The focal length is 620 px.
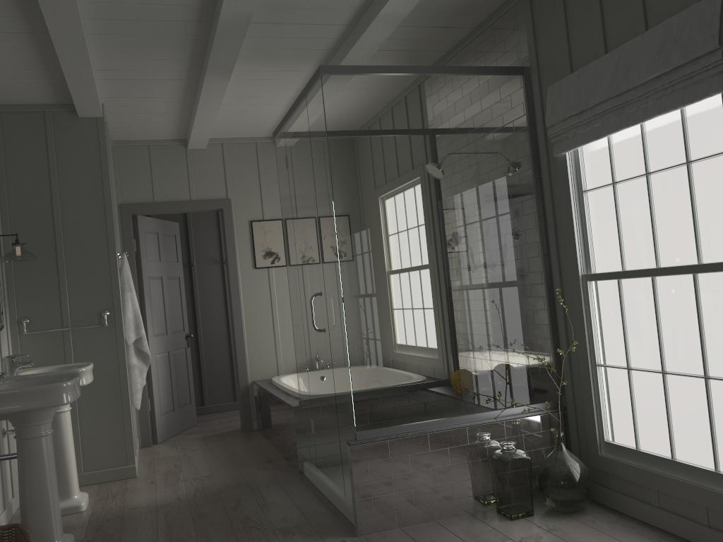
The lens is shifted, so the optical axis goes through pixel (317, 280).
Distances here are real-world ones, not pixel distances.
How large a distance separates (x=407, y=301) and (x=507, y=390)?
75 centimetres

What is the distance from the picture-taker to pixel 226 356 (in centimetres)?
714

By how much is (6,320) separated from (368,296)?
8.67 ft

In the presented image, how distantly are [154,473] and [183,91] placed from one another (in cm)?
283

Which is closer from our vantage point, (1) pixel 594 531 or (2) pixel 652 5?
(2) pixel 652 5

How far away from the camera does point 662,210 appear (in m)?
2.72

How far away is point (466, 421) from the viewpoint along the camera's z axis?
10.7 ft

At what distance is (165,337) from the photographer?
6.00 meters

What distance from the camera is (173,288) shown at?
246 inches

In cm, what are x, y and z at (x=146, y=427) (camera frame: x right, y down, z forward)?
(-154, 131, 559)

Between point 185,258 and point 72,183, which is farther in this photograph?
point 185,258

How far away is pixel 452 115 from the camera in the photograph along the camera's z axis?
3.36m

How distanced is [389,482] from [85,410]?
2.49 m

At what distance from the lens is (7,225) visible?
14.6 ft

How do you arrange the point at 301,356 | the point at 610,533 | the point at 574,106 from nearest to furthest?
the point at 610,533
the point at 574,106
the point at 301,356

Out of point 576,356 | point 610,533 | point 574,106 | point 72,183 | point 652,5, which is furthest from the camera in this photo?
point 72,183

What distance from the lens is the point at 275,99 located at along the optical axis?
4.96 meters

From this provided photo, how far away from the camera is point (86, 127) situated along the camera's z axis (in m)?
4.63

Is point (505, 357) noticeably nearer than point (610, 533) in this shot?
No

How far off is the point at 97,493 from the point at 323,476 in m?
1.61

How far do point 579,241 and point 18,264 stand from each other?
12.2ft

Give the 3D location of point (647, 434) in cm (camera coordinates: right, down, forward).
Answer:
(152, 71, 288)

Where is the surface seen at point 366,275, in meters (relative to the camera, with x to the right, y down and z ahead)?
(0.25, -0.03, 3.18)
